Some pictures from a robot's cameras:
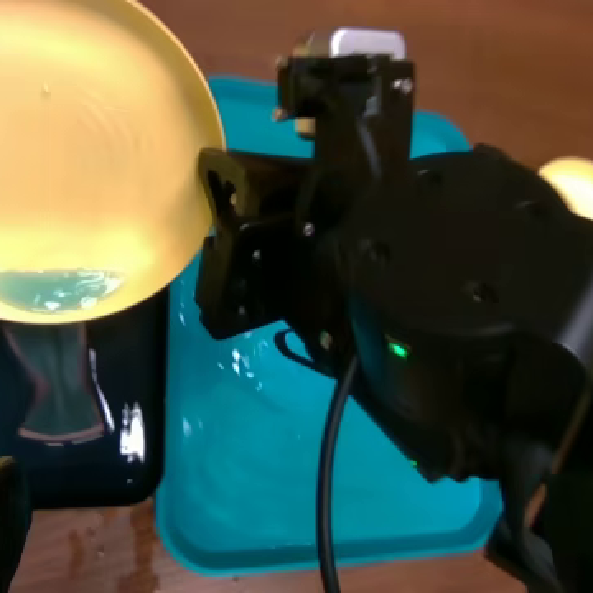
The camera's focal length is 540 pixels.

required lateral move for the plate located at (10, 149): Left.
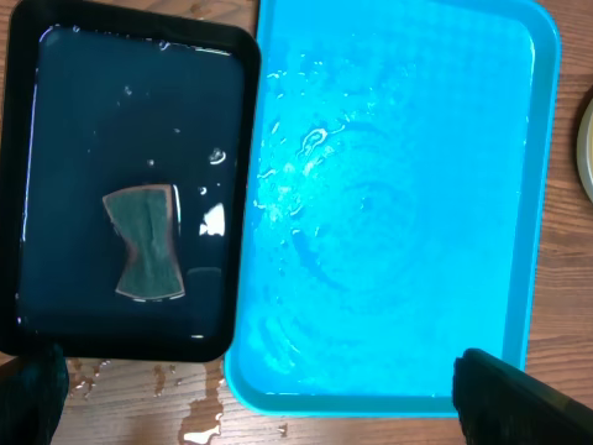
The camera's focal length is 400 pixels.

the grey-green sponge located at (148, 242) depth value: 32.3 cm.
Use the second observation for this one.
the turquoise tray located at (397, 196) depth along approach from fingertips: 28.8 cm.
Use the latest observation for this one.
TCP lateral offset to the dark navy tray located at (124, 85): 11.7 cm left.
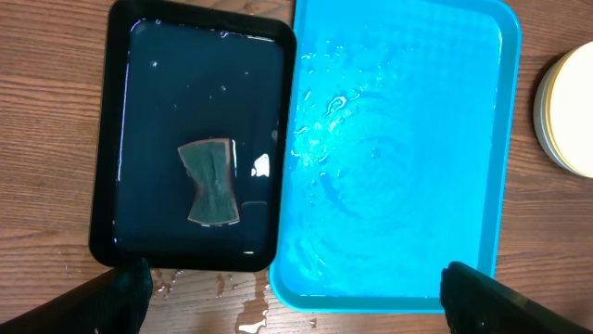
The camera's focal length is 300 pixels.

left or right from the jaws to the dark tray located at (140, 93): Left.
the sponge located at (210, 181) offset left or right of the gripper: 9.4 cm left.
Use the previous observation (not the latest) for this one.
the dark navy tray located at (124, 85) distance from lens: 33.5 cm.
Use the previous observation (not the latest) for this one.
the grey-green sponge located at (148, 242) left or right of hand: Left.
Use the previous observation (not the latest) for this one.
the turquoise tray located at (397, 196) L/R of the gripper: Right.
